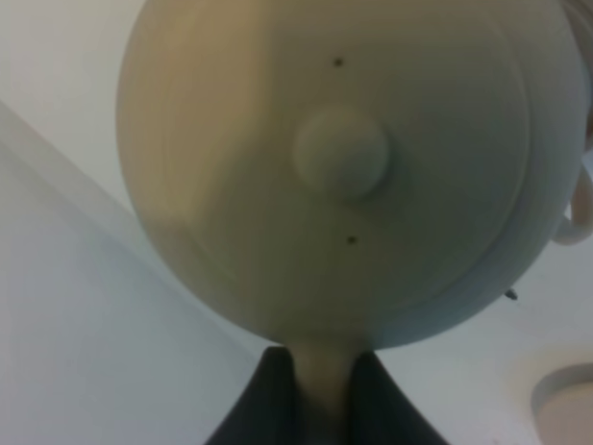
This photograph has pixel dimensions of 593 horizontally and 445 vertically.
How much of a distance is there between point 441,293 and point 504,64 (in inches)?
1.78

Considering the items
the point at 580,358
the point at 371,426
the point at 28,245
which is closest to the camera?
the point at 371,426

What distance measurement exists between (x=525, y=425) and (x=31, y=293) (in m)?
0.29

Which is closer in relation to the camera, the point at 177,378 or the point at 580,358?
the point at 580,358

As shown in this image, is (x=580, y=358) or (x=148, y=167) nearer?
(x=148, y=167)

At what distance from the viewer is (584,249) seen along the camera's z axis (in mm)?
227

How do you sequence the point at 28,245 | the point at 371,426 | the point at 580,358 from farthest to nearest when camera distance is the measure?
the point at 28,245 > the point at 580,358 > the point at 371,426

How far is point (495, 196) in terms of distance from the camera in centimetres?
11.1

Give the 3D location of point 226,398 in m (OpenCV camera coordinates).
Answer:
(-0.047, 0.119, 0.395)

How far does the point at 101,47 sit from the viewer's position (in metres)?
0.29

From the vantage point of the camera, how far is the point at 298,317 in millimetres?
118

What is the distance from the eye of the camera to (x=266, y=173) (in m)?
0.11

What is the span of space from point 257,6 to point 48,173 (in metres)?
0.32

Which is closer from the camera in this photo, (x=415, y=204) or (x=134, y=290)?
(x=415, y=204)

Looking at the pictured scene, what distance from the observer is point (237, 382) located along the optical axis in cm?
39.8

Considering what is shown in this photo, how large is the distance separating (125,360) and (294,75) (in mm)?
313

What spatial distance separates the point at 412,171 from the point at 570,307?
17.0cm

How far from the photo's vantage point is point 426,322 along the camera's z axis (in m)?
0.12

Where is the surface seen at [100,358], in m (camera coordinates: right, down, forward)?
(-0.123, 0.085, 0.369)

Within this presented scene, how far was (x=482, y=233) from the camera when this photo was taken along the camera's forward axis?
11.4cm

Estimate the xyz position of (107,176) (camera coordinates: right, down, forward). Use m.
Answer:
(-0.115, -0.028, 0.357)

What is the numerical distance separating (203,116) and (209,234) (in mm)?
23

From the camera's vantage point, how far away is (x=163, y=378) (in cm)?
38.3
